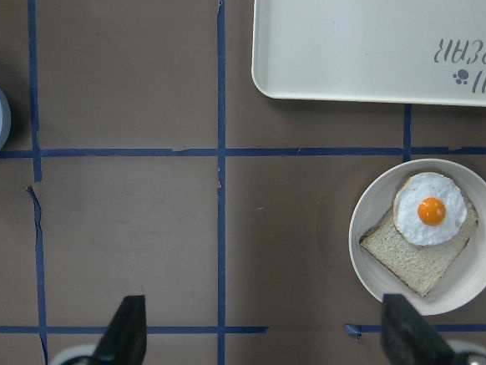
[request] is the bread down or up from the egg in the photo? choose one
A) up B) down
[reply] B) down
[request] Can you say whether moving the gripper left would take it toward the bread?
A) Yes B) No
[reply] B) No
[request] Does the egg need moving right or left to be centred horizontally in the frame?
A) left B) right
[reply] A) left
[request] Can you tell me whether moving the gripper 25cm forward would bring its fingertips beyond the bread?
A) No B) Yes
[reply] A) No
